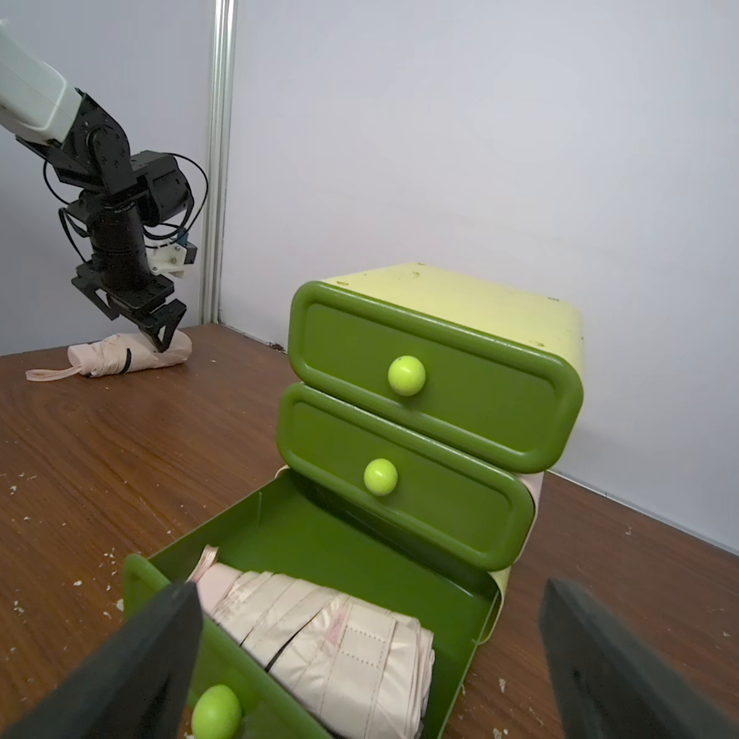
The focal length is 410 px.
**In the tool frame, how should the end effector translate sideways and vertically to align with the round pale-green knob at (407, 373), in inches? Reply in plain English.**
The in-plane displacement from the gripper axis to the round pale-green knob at (407, 373) amounts to 1.3 inches right and 1.2 inches down.

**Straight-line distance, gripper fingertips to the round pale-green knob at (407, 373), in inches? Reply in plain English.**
About 6.9 inches from the round pale-green knob at (407, 373).

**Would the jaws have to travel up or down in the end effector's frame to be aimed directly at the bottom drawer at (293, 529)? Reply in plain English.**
In the end effector's frame, the vertical direction toward the bottom drawer at (293, 529) is down.

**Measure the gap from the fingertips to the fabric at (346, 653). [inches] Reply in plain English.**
Around 7.5 inches to the fabric at (346, 653).

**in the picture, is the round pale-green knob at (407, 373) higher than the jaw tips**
Yes.

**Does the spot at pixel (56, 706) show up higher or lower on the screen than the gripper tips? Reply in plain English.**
The spot at pixel (56, 706) is lower in the 2D image.

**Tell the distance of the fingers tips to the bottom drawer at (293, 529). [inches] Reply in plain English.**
11.8 inches away.

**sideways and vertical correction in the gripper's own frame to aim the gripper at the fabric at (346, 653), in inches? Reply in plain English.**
To center the fabric at (346, 653) on the tool axis, the gripper moves 0.2 inches left and 6.6 inches down.

